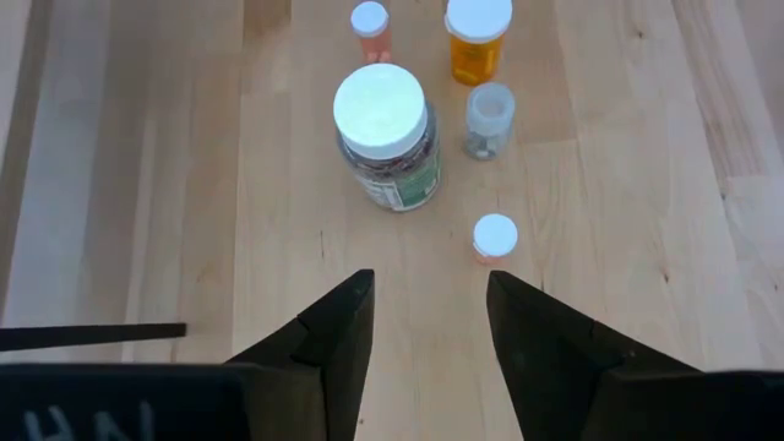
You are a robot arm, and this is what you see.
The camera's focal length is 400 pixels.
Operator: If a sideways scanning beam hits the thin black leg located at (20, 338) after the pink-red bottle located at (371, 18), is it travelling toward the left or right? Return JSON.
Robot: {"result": "left"}
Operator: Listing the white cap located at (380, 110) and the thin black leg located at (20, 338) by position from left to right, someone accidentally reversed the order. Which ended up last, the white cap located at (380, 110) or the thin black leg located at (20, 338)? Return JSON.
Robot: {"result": "the thin black leg"}
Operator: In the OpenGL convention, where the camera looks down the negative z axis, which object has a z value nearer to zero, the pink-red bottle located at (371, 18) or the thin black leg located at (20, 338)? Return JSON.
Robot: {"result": "the thin black leg"}
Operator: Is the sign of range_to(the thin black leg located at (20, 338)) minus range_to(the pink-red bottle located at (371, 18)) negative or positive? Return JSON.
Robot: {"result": "negative"}
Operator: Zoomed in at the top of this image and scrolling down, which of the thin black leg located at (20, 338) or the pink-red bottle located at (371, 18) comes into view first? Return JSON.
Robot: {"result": "the pink-red bottle"}
